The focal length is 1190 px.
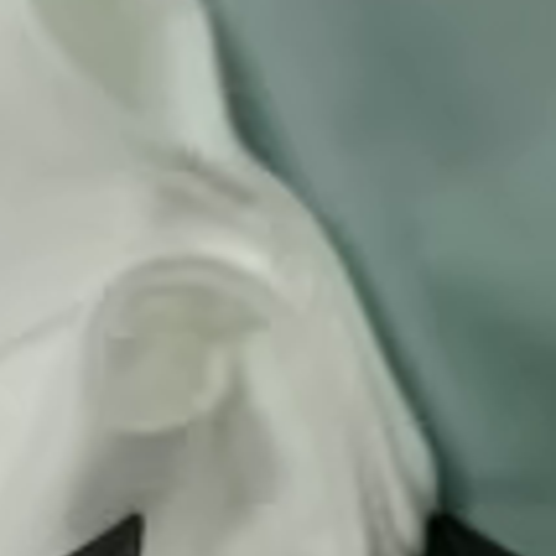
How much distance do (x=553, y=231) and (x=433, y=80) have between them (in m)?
0.024

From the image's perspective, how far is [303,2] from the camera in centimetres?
15.7

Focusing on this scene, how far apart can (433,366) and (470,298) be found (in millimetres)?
14

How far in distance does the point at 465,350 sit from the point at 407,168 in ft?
0.087

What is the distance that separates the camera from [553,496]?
164 millimetres

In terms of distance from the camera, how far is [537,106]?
144 millimetres

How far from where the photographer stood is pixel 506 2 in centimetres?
14.2

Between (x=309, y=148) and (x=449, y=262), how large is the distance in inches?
1.00

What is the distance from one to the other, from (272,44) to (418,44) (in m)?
0.023

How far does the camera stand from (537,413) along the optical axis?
0.160 m

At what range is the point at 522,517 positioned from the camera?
0.554 feet

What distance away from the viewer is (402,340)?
0.170 meters

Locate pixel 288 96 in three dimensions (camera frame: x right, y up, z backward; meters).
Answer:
(0.001, 0.025, -0.164)

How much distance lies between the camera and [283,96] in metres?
0.165

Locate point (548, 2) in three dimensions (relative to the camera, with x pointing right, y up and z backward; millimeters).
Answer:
(31, 32, -138)

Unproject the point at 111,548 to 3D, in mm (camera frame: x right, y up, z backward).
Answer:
(-25, -40, -175)

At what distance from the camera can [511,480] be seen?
0.167 meters
